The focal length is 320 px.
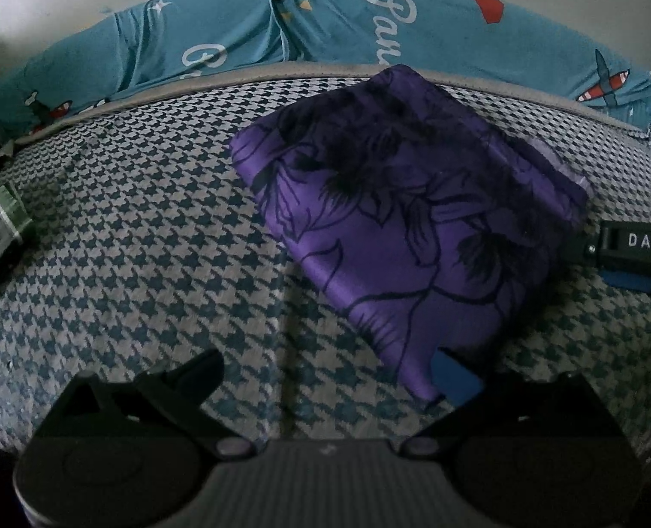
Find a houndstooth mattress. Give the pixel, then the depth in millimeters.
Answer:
(128, 260), 236 millimeters

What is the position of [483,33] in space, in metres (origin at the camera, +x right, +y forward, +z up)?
(0.252, 0.371, 0.377)

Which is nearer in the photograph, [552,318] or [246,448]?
[246,448]

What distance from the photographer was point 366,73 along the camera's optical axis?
40.3 centimetres

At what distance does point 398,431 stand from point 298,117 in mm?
222

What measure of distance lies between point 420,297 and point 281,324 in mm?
87

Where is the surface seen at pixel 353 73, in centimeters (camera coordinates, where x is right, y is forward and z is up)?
(4.0, 40.4, 27.7)

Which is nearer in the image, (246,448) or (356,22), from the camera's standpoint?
(246,448)

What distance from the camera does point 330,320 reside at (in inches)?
7.82

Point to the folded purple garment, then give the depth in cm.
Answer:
(406, 239), 18.6 cm

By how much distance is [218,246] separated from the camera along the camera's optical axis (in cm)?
24.2

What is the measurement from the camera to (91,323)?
201mm

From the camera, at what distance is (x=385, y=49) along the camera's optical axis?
402 mm

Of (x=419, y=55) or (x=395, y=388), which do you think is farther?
(x=419, y=55)

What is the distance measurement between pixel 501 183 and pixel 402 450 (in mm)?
233

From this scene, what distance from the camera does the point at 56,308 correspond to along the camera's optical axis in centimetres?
20.8

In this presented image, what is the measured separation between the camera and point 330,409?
16.7 centimetres

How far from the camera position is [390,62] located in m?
0.416

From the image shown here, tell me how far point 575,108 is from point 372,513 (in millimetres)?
674
